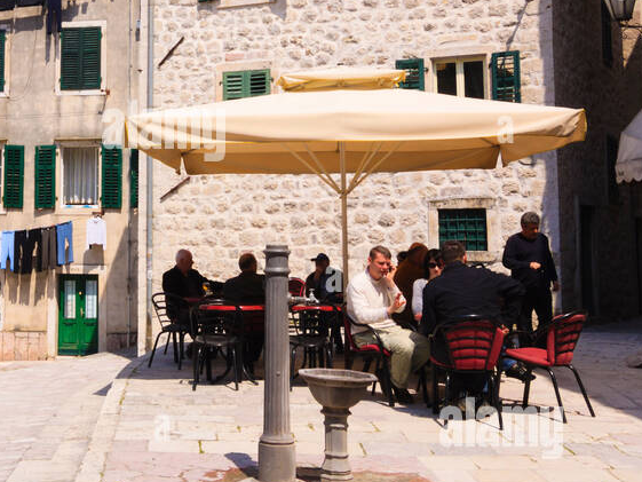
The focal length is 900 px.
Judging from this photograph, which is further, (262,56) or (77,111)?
(77,111)

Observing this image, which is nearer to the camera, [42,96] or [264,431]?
[264,431]

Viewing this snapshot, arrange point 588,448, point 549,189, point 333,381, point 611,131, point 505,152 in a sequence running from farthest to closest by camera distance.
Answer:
point 611,131
point 549,189
point 505,152
point 588,448
point 333,381

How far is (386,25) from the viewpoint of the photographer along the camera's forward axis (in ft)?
56.8

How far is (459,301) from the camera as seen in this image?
7.50 m

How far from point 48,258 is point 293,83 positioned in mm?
13936

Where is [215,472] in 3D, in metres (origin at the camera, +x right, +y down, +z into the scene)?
(-0.69, 1.49, 5.90)

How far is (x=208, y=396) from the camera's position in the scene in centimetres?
891

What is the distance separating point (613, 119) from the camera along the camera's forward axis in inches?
794

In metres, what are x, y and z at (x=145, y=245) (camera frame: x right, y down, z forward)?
(-3.67, 0.10, 18.61)

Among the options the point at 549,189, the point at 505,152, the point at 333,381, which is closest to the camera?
the point at 333,381

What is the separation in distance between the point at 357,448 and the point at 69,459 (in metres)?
2.32

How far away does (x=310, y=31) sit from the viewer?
17.7 metres

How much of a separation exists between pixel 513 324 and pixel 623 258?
12.5 meters

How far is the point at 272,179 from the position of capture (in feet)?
57.9

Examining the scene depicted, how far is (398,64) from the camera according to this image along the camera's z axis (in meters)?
17.2

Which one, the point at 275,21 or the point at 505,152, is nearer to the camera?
the point at 505,152

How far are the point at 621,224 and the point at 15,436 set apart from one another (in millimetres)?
14731

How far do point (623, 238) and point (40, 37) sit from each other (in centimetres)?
1424

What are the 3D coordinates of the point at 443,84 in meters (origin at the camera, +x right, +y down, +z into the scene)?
(2.22, -2.94, 17.27)

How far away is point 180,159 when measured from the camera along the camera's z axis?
9327mm

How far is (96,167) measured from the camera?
21794 mm

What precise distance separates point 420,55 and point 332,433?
12.5m
